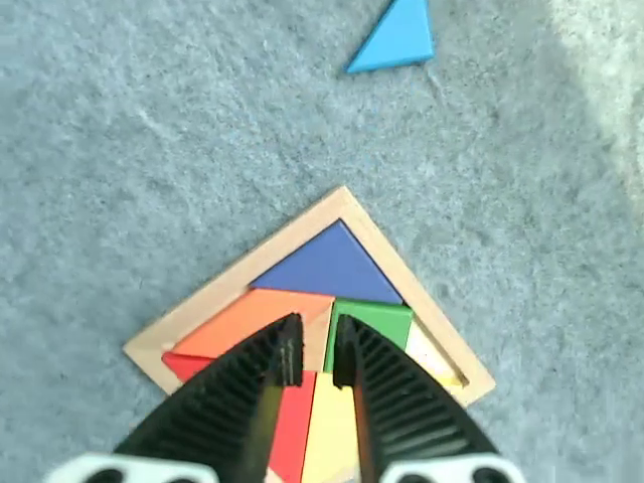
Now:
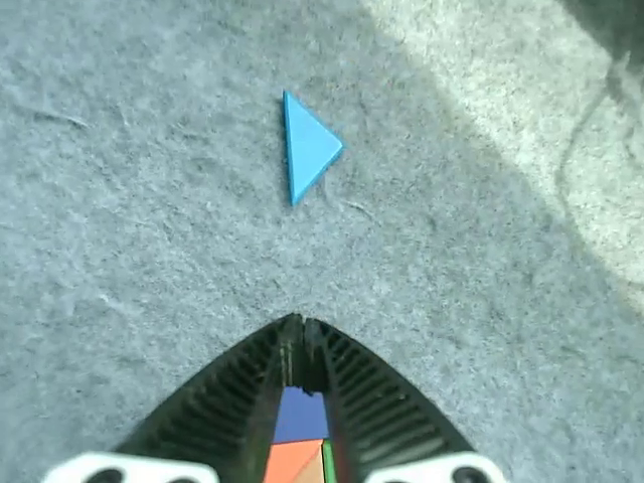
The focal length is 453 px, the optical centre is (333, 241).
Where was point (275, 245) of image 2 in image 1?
[329, 100]
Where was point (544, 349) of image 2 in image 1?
[565, 263]
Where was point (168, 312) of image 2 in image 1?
[205, 145]
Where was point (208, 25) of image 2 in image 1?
out of view
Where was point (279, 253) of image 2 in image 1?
[331, 109]
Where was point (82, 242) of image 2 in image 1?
[127, 51]
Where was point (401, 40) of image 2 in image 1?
out of view
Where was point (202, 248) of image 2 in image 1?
[253, 87]
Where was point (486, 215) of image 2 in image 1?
[553, 119]
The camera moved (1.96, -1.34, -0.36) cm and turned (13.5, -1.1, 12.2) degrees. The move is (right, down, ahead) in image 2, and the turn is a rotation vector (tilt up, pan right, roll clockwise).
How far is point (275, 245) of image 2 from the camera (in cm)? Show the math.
Same point in image 1: (329, 100)
Lens distortion: small
Corrected for the turn = (329, 100) rotated by (-13.5, 1.1, -12.2) degrees = (320, 213)
Parallax in x = 320 - 275 = 45 px
Pixels from centre = 320 - 333 = -13 px
Depth = (focal length · move right - pixels from centre · move ahead) / parallax = (453 · 1.96 - (-13) · (-0.36)) / 45 = (887.88 - 4.68) / 45 = 883.2 / 45 = 19.6 cm
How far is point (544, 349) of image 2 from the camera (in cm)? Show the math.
Same point in image 1: (565, 263)
Lens distortion: small
Corrected for the turn = (565, 263) rotated by (-13.5, 1.1, -12.2) degrees = (593, 320)
Parallax in x = 593 - 544 = 49 px
Pixels from centre = 593 - 333 = 260 px
Depth = (focal length · move right - pixels from centre · move ahead) / parallax = (453 · 1.96 - 260 · (-0.36)) / 49 = (887.88 - (-93.6)) / 49 = 981.48 / 49 = 20.0 cm
